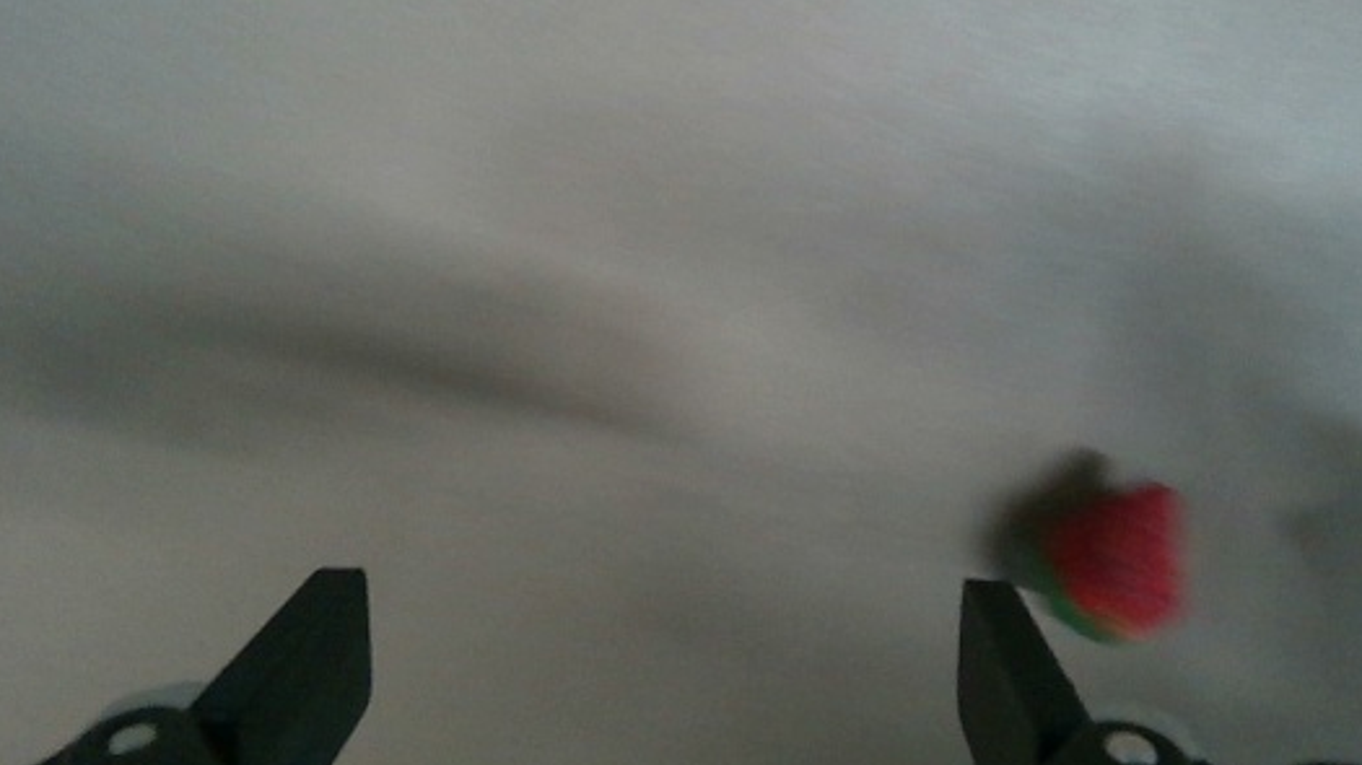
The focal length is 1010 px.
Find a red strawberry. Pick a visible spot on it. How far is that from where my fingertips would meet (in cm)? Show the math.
Where the fingertips would meet: pixel (666, 635), depth ≈ 16.4 cm
Red strawberry: pixel (1116, 548), depth ≈ 23.4 cm
Ahead = object depth − fingertip depth = 23.4 − 16.4 = 7.0 cm
Right of the fingertips ≈ 10.1 cm
Down from the fingertips ≈ 0.6 cm
Distance = √(ahead² + right² + down²) = √(7.0² + 10.1² + 0.6²) = 12.3 cm
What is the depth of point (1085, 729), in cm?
11.0
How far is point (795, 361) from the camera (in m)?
0.22
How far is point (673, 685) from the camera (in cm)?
24.1
